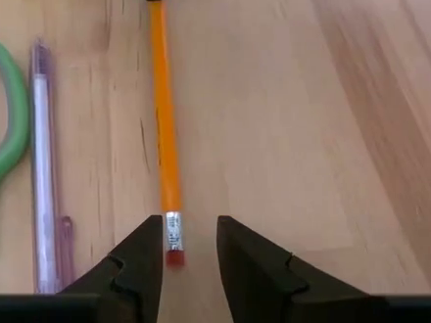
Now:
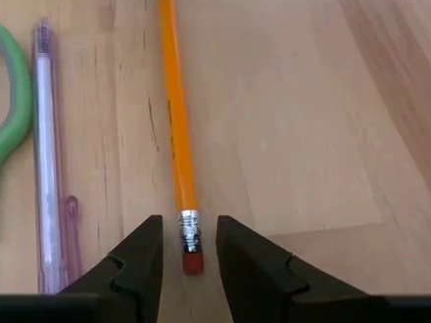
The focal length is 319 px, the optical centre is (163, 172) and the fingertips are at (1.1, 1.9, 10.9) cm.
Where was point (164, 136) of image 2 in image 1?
[154, 156]
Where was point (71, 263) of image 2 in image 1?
[65, 281]
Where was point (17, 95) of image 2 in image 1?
[14, 115]
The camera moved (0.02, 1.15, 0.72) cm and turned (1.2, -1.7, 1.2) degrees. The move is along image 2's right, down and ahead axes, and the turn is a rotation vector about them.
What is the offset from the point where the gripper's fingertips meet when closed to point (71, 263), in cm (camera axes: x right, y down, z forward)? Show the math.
Match in image 1: (65, 281)
Lens distortion: small
Corrected for the turn = (65, 281) rotated by (-1.2, 1.7, -1.2) degrees = (77, 289)
Disparity in y = 289 - 263 = 26 px
Pixels from centre = 289 - 172 = 117 px
Depth = (focal length * move down - pixels from centre * move ahead) / disparity = (319 * 1.15 - 117 * 0.72) / 26 = (366.85 - 84.24) / 26 = 282.61 / 26 = 10.9 cm
Right of the camera = (x - centre x) * depth / focal length = (71 - 163) * 10.9 / 319 = -3.1 cm
Down from the camera = (y - centre y) * depth / focal length = (263 - 172) * 10.9 / 319 = 3.1 cm
From the fingertips = (right, down, depth) - fingertips = (-3.1, 3.1, 10.9) - (1.1, 1.9, 10.9) = (-4.2, 1.2, 0.0) cm
Is that point where the fingertips would close? maybe
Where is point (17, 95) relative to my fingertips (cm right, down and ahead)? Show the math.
Match in image 1: (14, 115)
Lens distortion: small
Corrected for the turn = (14, 115) rotated by (-1.2, 1.7, -1.2) degrees = (25, 126)
Disparity in y = 126 - 95 = 31 px
Pixels from centre = 126 - 172 = -46 px
Depth = (focal length * move down - pixels from centre * move ahead) / disparity = (319 * 1.15 - (-46) * 0.72) / 31 = (366.85 - (-33.12)) / 31 = 399.97 / 31 = 12.9 cm
Right of the camera = (x - centre x) * depth / focal length = (17 - 163) * 12.9 / 319 = -5.9 cm
Down from the camera = (y - centre y) * depth / focal length = (95 - 172) * 12.9 / 319 = -3.1 cm
From the fingertips = (right, down, depth) - fingertips = (-5.9, -3.1, 12.9) - (1.1, 1.9, 10.9) = (-7.0, -5.0, 2.0) cm
Is that point where the fingertips would close? no
